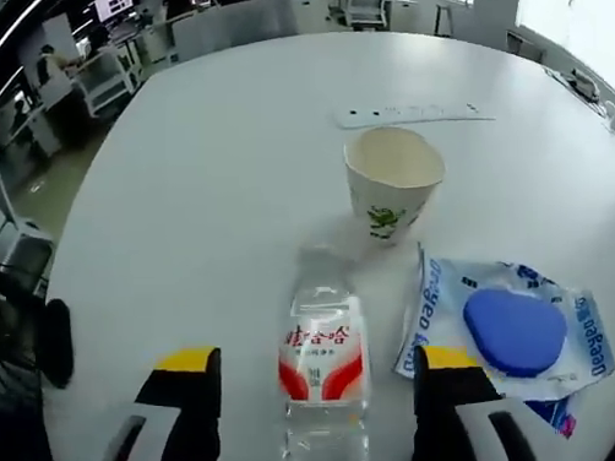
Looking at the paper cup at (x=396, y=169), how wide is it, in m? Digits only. 0.07
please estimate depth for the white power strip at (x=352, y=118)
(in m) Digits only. 0.33
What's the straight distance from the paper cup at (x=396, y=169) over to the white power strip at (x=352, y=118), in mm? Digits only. 167
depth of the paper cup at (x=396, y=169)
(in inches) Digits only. 8
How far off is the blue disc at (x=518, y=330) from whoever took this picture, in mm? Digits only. 145
